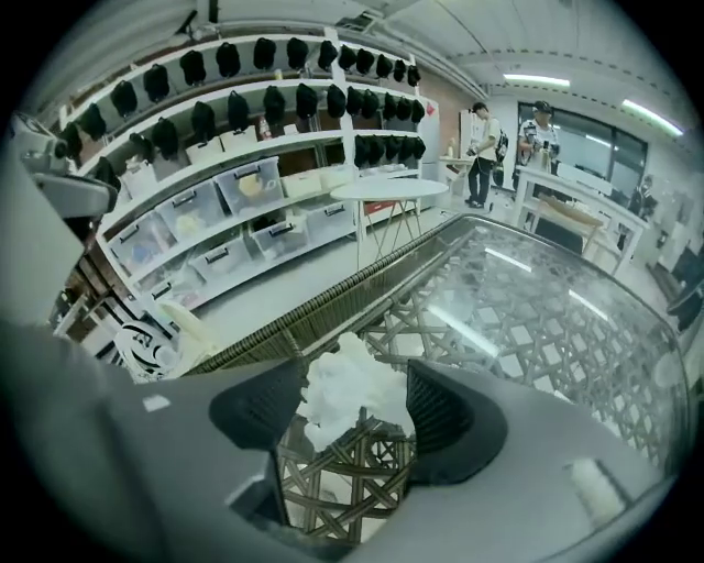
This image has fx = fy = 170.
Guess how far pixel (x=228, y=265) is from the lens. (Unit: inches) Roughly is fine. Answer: 41 inches.
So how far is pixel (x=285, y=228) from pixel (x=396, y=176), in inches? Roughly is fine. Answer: 50 inches.
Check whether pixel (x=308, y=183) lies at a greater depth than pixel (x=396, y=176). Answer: No.
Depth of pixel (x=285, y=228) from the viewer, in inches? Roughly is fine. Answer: 43 inches.
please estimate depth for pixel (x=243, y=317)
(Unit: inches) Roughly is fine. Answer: 42 inches.
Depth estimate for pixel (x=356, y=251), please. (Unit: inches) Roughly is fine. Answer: 60 inches.
